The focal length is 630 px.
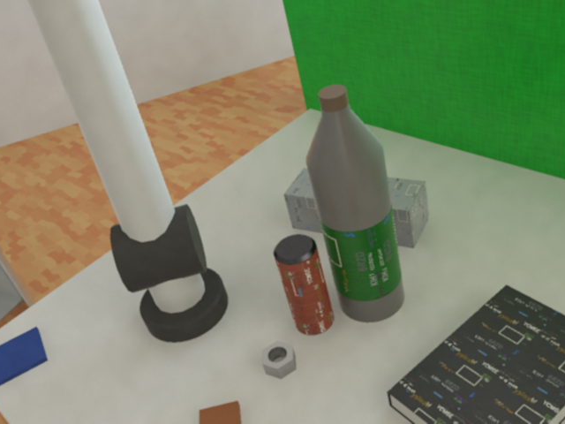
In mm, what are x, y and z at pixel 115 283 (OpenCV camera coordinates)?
(-262, 113, 991)

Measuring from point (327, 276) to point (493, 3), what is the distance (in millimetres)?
441

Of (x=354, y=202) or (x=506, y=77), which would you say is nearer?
(x=354, y=202)

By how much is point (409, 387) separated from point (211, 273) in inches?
13.27

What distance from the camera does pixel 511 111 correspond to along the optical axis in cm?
95.1

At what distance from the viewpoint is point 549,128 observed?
3.019ft

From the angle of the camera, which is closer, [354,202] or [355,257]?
[354,202]

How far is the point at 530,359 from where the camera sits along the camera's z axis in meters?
0.689

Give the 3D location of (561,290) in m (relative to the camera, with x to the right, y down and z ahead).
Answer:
(0.348, 0.098, 0.788)

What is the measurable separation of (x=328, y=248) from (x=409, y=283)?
152 mm

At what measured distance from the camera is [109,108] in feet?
2.359

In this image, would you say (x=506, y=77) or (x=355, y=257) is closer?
(x=355, y=257)

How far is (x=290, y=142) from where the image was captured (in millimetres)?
1212

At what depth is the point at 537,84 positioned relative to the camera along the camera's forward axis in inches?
35.17

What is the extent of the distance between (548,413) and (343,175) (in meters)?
0.318

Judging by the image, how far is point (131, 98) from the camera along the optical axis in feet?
2.434

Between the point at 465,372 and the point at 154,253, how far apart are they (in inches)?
15.46

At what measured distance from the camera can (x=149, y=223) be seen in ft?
2.562

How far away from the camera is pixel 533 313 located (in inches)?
29.02

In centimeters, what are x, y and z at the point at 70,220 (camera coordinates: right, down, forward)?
(-80.3, 3.2, 239.6)

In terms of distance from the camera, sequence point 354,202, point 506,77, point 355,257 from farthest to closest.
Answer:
point 506,77
point 355,257
point 354,202

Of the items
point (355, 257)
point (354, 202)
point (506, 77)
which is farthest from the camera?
point (506, 77)

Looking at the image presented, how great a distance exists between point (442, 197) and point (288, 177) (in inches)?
10.97
